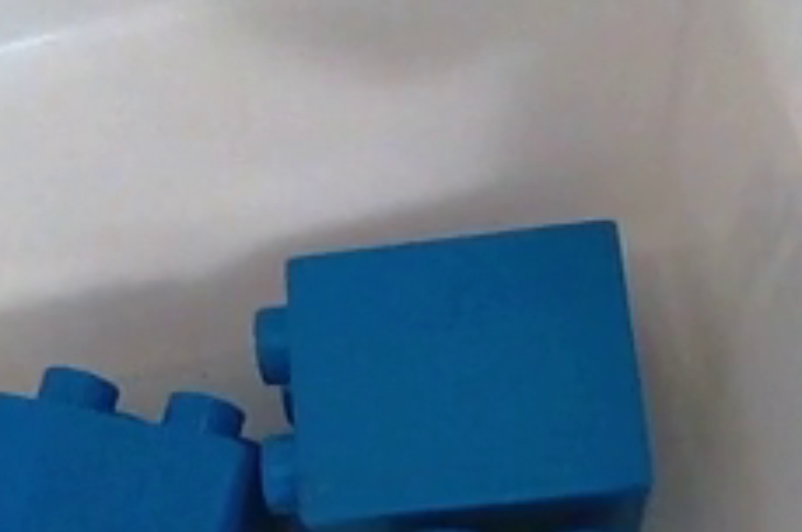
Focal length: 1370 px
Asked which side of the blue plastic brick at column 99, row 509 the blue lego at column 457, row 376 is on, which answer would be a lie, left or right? left
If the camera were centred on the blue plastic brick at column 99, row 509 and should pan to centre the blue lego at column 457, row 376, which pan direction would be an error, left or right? left
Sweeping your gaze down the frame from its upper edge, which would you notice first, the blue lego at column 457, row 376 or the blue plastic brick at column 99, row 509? the blue lego
